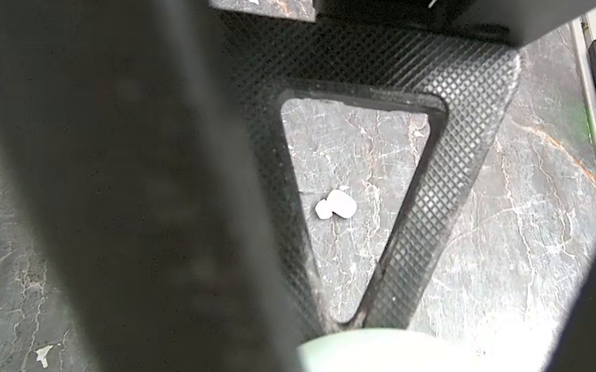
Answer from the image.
Judging by eye, the spot at x=492, y=85 is 0.094 metres from the camera.
Seen from the camera, the spot at x=459, y=294 lies at a depth of 0.299 metres.
The spot at x=508, y=217 is more remote from the camera than the spot at x=468, y=154 by 0.231 metres.
In camera coordinates, the spot at x=289, y=31 has a depth of 0.095 metres.
